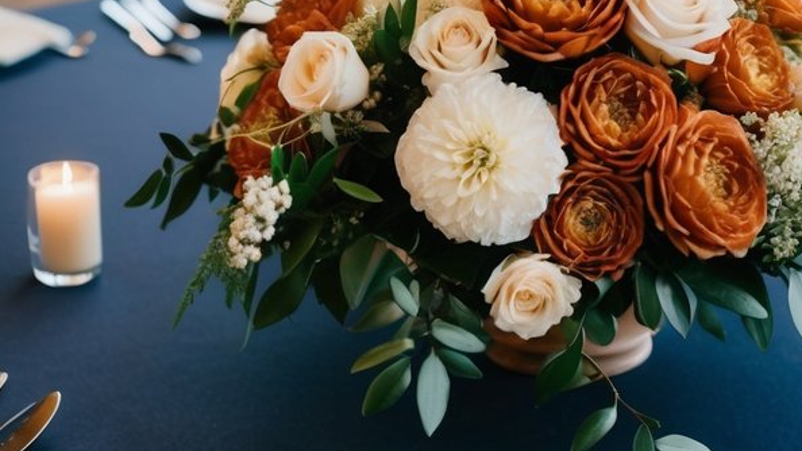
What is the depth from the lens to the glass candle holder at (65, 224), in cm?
160.5
